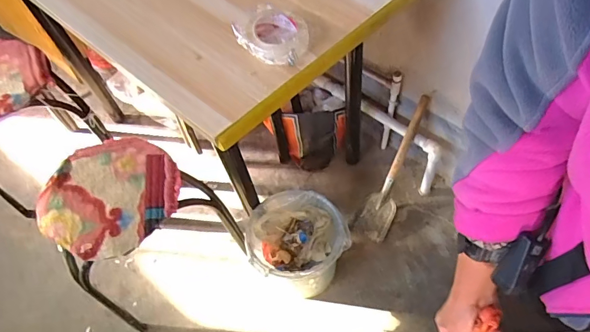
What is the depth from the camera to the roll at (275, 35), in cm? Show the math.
Edges: (232, 31), (308, 31)
True size parallel to the image plane ≈ 13.3 cm
Size in pixels = 308 - 232 = 76 px
Focal length ≈ 420 px
Depth = focal length · true size / size in pixels = 420 · 13.3 / 76 = 73.5 cm
